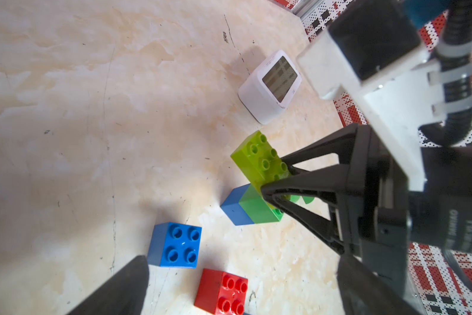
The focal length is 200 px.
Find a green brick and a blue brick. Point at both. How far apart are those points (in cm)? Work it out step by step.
Green brick: pixel (256, 207), depth ≈ 20.6 cm
Blue brick: pixel (175, 240), depth ≈ 16.6 cm
Gap across the image ≈ 7.2 cm
Depth gap = 20.6 - 16.6 = 4.0 cm
Distance = √(gap across the image² + depth gap²) = √(7.2² + 4.0²) = 8.2 cm
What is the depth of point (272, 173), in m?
0.18
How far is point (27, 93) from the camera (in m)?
0.16
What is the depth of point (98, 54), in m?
0.21
